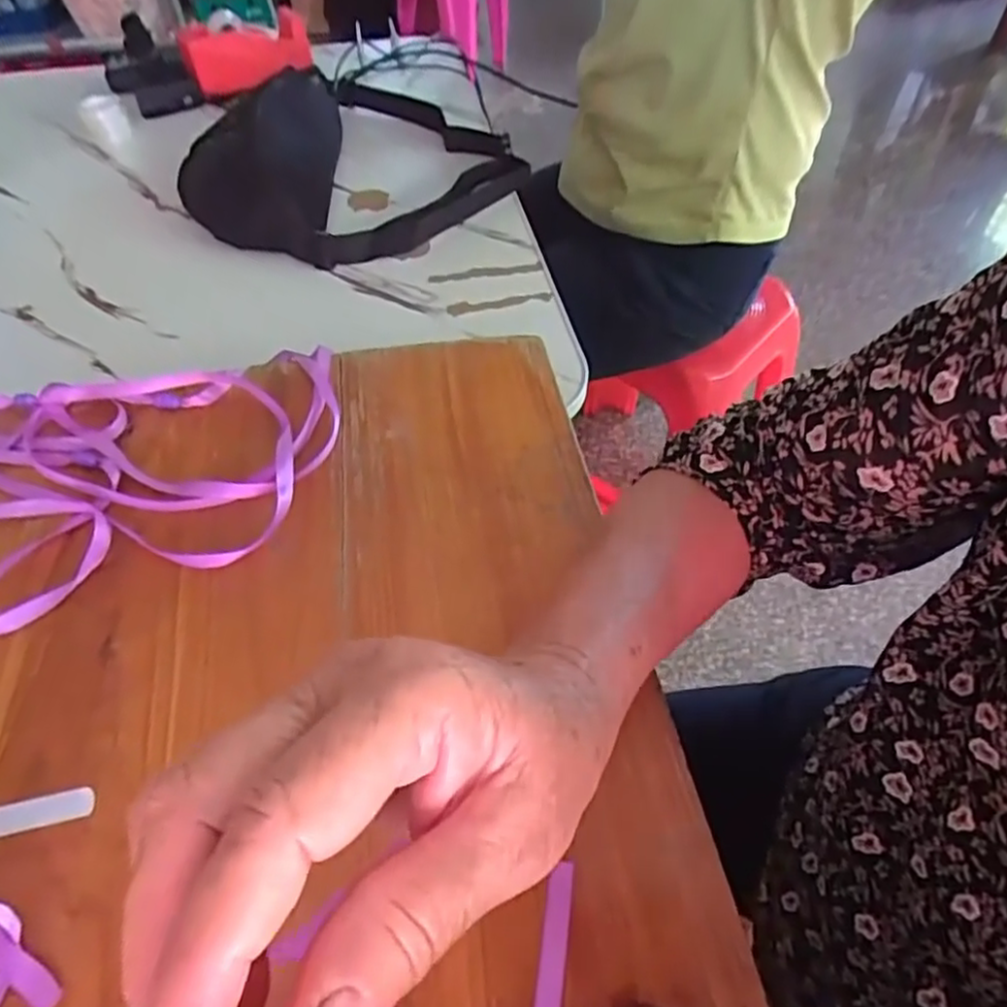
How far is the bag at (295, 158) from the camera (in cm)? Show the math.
Edges: (178, 191), (529, 167)
Physical size ≈ 34.8 cm
Size in the image = √((529 - 178)² + (191 - 167)²) = 352 px
Focal length ≈ 690 px
Distance from the camera = focal length × physical size / size in the image = 690 × 34.8 / 352 = 68.2 cm
